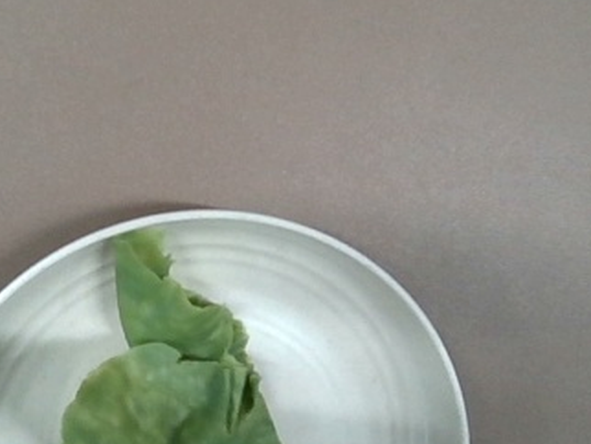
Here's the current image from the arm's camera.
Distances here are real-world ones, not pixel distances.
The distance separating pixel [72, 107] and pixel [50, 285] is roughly 63 mm.
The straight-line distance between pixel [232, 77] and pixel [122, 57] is 39 mm.
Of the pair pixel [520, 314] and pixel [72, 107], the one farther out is pixel [520, 314].
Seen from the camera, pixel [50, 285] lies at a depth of 228 mm.
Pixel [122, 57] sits 247 mm from the camera.
